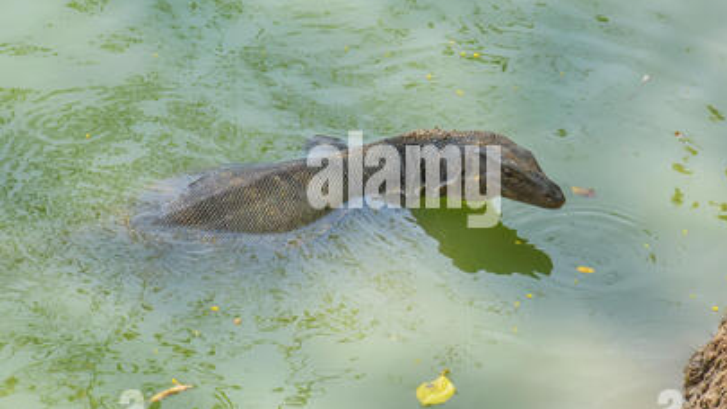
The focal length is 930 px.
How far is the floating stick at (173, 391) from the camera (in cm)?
491.2
